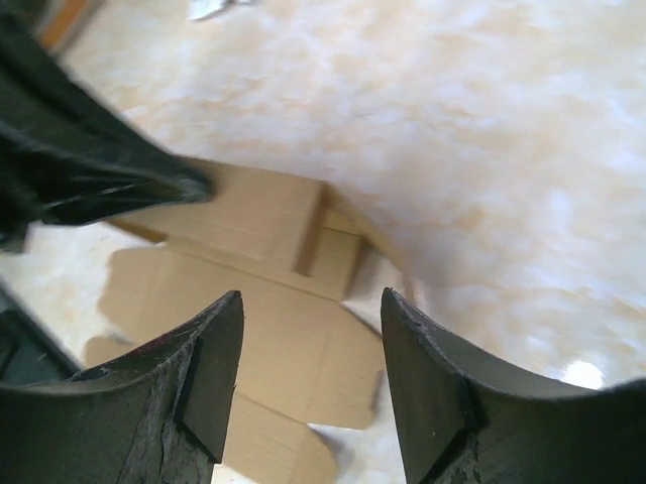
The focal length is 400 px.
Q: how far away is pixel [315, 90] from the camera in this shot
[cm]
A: 31.9 cm
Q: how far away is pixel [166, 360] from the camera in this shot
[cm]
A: 8.2 cm
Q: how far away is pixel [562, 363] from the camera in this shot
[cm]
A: 23.0 cm
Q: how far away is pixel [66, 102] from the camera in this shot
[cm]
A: 16.3 cm
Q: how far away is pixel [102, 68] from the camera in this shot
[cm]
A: 42.1 cm
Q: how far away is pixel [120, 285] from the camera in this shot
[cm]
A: 36.4 cm
